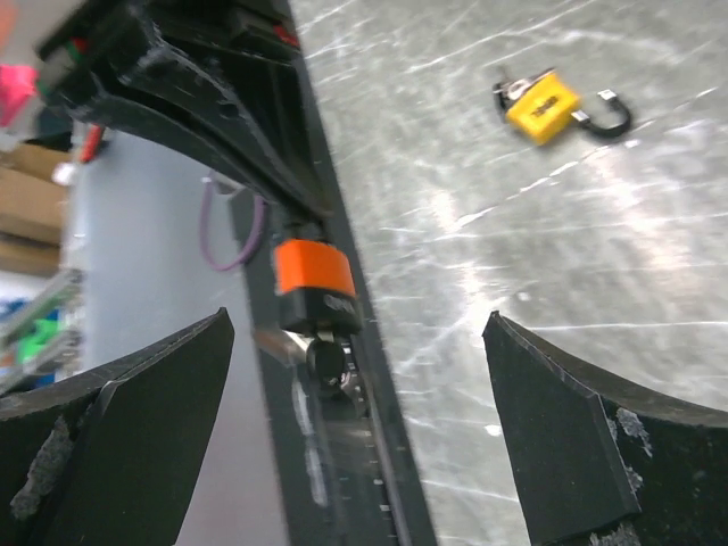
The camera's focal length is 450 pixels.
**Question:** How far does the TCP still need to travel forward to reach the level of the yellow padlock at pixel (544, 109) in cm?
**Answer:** 24.8

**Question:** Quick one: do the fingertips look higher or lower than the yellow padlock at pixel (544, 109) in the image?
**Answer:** lower

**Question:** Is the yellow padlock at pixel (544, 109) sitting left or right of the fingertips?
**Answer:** right

